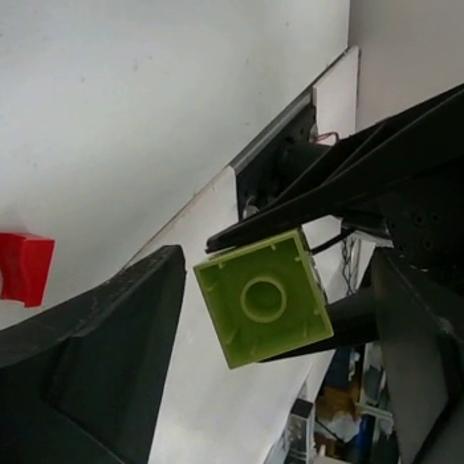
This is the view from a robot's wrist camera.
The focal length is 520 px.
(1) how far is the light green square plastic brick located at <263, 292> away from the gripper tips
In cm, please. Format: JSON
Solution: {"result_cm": 1.4}
